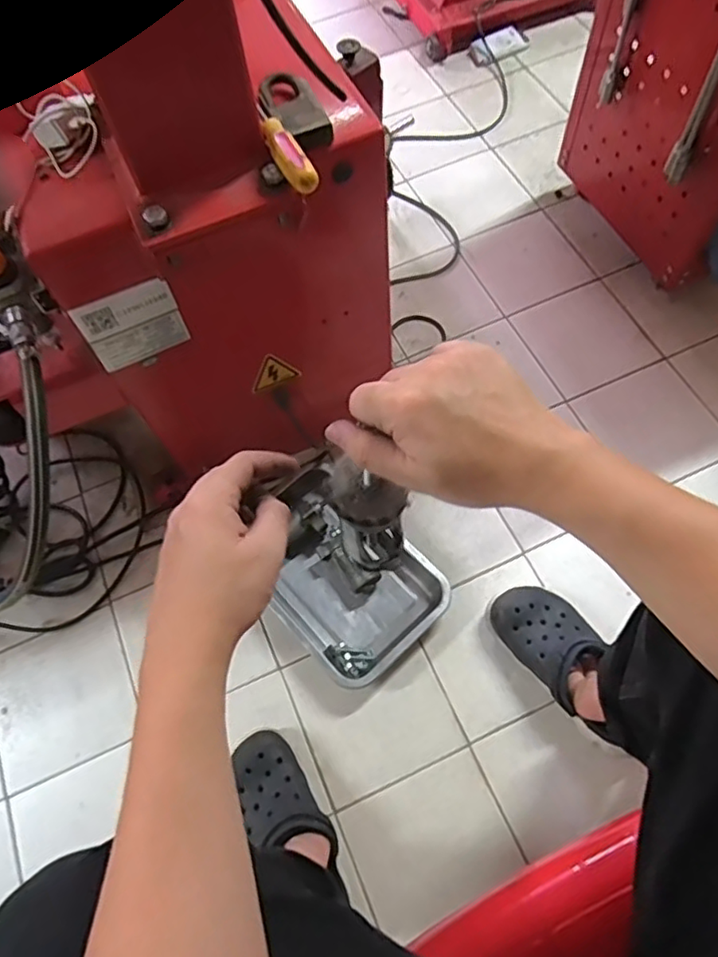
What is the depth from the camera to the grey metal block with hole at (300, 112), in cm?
58.6
